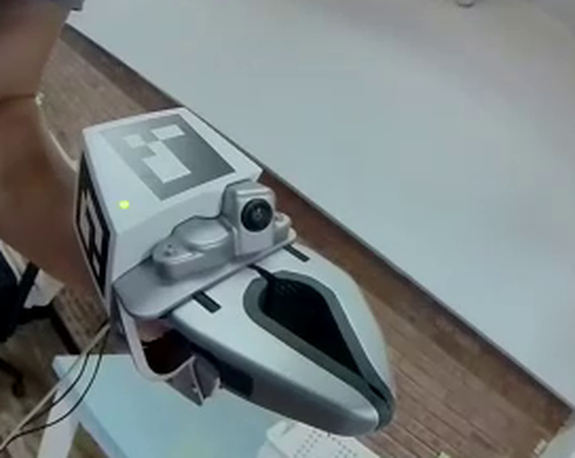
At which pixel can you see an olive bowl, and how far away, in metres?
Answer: I can't spot any olive bowl.
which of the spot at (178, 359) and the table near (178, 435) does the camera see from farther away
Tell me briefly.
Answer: The table near (178, 435) is the farther one.
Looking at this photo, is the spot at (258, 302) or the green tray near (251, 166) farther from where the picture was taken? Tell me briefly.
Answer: The camera can't see the green tray from here.
